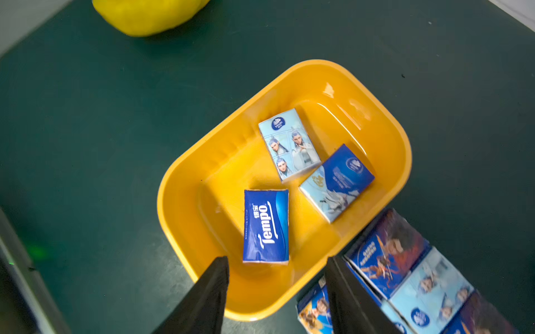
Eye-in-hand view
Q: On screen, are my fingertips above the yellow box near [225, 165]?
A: No.
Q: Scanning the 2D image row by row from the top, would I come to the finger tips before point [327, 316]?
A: Yes.
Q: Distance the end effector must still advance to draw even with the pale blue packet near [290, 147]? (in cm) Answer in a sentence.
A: Along where the gripper points, the separation between its tips and the pale blue packet near [290, 147] is 15.7 cm.
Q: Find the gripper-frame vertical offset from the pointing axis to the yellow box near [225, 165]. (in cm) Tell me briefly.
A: It's 2.7 cm down.
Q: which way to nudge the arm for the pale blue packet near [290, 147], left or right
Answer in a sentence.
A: With the gripper as reference, the pale blue packet near [290, 147] sits to the right.
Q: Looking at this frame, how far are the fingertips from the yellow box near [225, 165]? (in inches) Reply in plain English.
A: Straight-line range from the fingertips to the yellow box near [225, 165]: 7.1 in.
